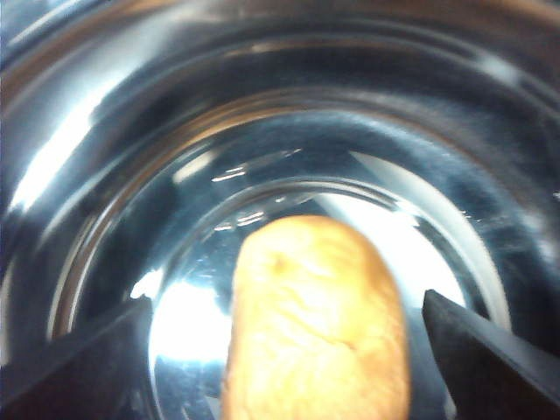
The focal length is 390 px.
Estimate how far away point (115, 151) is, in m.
0.13
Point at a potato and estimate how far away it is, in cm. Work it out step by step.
Position in the image: (318, 347)
Edge pixels: (233, 318), (402, 318)
Size in the image = 402 - 233 = 169 px
Real size: about 4.5 cm
Distance = focal length * real size / size in the image = 390 * 4.5 / 169 = 10.4 cm
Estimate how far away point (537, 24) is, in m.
0.09
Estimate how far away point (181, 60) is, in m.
0.12
